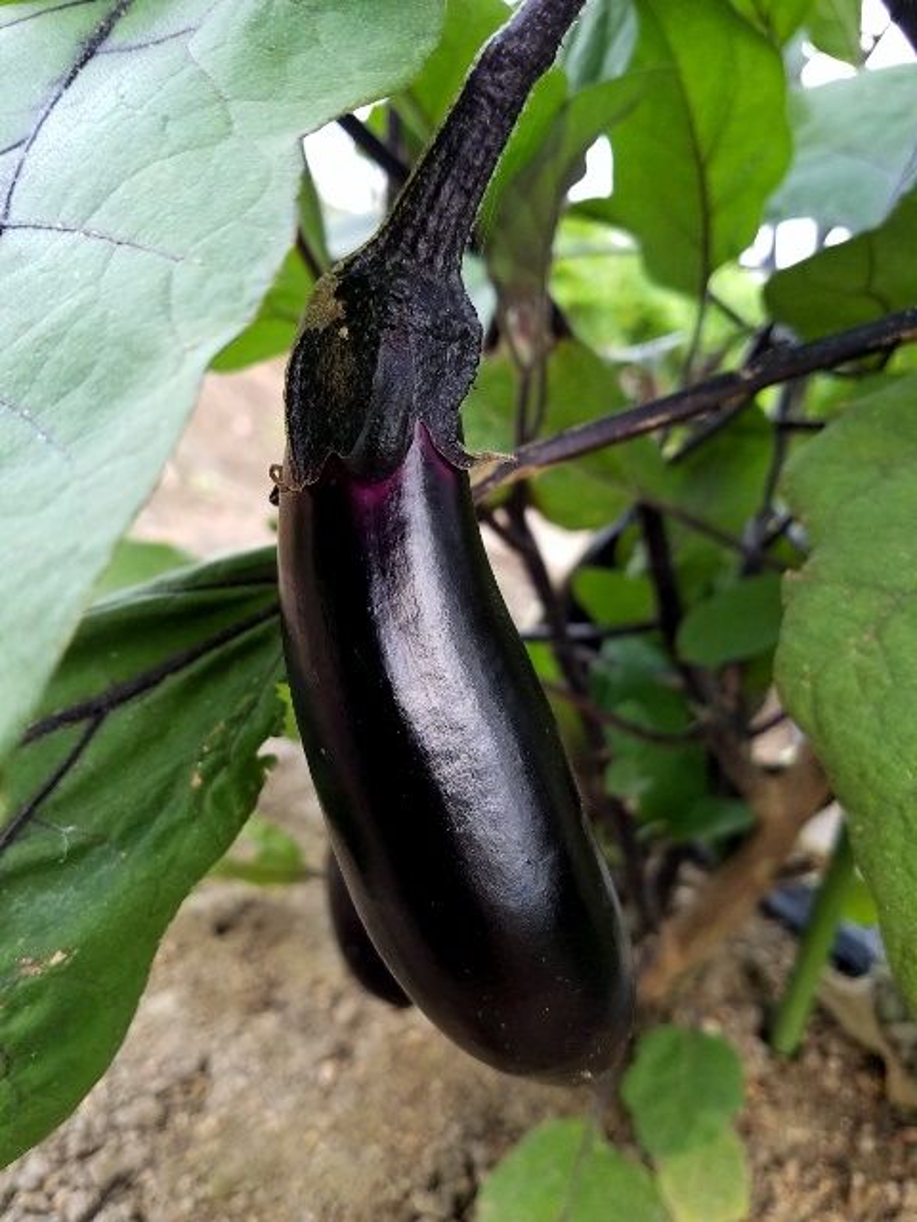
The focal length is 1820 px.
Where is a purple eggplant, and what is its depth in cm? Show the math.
Pixel: (446, 774)
Opposite edges: (337, 464), (554, 1077)
Size in the image = √((554 - 337)² + (1077 - 464)²) = 650 px
Real size ≈ 13.8 cm
Distance = focal length × real size / size in the image = 1820 × 13.8 / 650 = 38.6 cm
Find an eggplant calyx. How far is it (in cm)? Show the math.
Pixel: (379, 367)
Opposite edges: (298, 487), (425, 270)
Size in the image = √((425 - 298)² + (487 - 270)²) = 251 px
Real size ≈ 5.2 cm
Distance = focal length × real size / size in the image = 1820 × 5.2 / 251 = 37.7 cm
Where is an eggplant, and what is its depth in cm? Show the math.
Pixel: (358, 942)
Opposite edges: (325, 860), (400, 1009)
Size in the image = √((400 - 325)² + (1009 - 860)²) = 167 px
Real size ≈ 5.0 cm
Distance = focal length × real size / size in the image = 1820 × 5.0 / 167 = 54.5 cm
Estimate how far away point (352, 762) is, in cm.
38.5
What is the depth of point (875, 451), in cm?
43.9
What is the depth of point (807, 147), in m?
0.559
